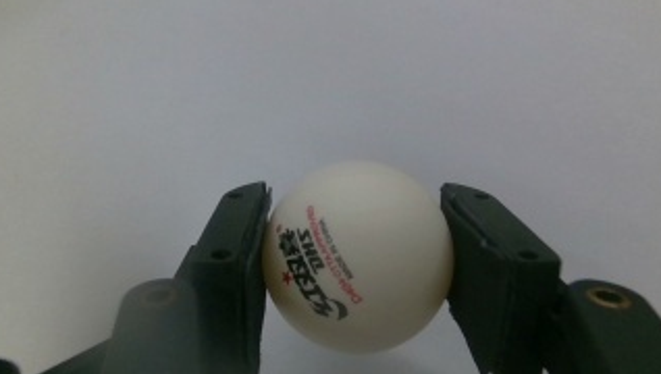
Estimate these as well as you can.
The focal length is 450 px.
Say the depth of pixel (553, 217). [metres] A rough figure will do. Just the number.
0.18
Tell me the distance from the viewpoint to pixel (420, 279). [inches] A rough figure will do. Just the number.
3
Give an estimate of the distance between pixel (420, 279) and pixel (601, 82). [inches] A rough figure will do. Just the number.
8
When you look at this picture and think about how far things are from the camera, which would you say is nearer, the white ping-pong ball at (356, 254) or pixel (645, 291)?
white ping-pong ball at (356, 254)
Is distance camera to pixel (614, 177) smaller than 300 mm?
yes
